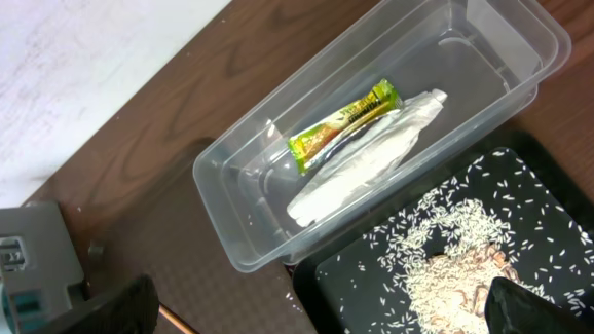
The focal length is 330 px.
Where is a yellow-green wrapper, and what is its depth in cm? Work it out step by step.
Pixel: (367, 108)
Edges: (294, 157), (393, 87)
Apparent span = sqrt((393 - 294)**2 + (157 - 87)**2) = 121 px
Physical span ~ 13.2 cm
Distance from the camera = focal length * physical span / apparent span = 330 * 13.2 / 121 = 36.0 cm
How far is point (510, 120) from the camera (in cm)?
32.3
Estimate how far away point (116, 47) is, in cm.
44.7
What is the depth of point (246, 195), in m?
0.40
